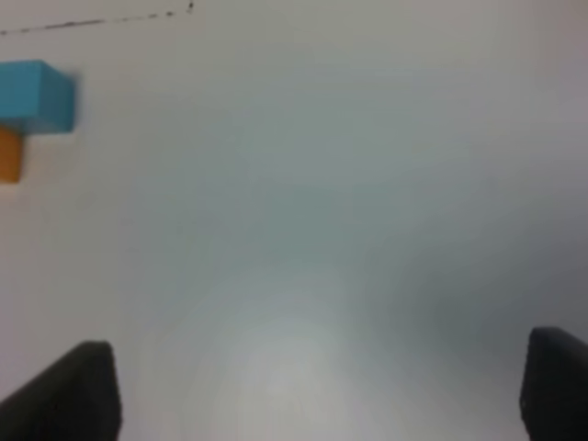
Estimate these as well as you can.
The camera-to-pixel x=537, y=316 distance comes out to 31.3 cm.
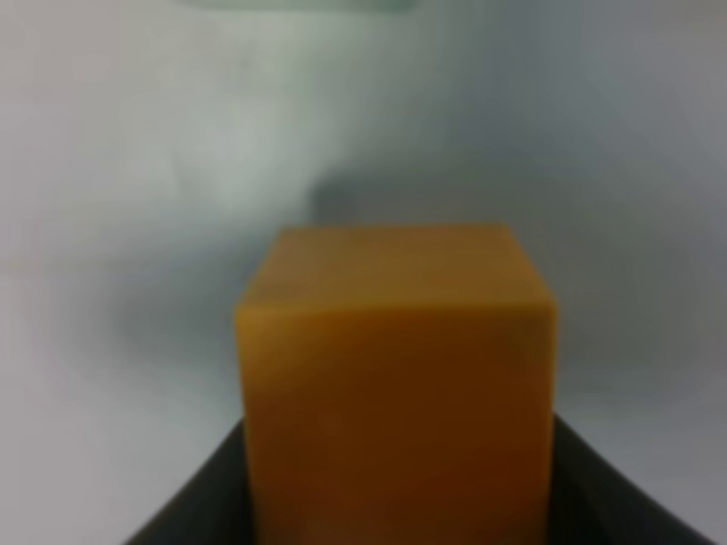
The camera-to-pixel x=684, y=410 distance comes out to 14.5 cm.
